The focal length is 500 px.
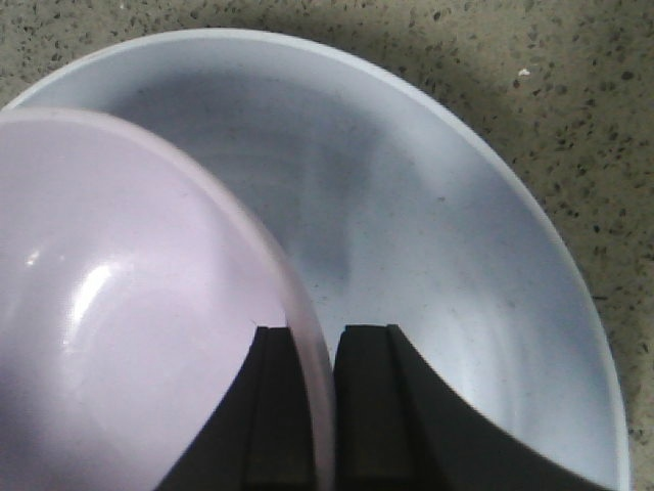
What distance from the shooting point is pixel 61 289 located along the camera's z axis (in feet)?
0.53

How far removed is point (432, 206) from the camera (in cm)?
14.0

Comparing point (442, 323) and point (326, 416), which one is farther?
point (442, 323)

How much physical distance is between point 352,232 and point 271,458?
0.294ft

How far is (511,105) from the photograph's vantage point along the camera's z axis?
15.5 cm

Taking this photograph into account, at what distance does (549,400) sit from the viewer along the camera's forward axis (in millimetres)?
131

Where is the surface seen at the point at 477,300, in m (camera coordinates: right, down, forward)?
(0.040, 0.019, 0.138)

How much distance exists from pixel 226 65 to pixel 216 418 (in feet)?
0.35

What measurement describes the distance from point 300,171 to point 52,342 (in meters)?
0.10

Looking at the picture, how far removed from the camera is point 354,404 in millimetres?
91

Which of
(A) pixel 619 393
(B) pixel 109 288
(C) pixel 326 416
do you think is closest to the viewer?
(C) pixel 326 416

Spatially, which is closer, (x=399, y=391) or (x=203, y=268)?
(x=399, y=391)

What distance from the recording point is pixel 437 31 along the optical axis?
0.16m

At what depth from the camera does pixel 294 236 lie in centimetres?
16.7

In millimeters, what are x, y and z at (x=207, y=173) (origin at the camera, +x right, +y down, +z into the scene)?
(-26, -12, 112)

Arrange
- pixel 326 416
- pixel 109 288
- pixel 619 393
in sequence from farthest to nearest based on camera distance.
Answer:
pixel 109 288 > pixel 619 393 > pixel 326 416

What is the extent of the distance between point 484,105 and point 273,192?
0.234 feet

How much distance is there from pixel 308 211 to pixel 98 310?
0.07 meters

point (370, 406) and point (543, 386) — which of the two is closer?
point (370, 406)

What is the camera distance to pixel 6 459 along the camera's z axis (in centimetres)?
15.3

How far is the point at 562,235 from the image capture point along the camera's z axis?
138mm

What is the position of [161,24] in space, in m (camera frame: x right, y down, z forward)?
(-0.059, -0.072, 0.180)
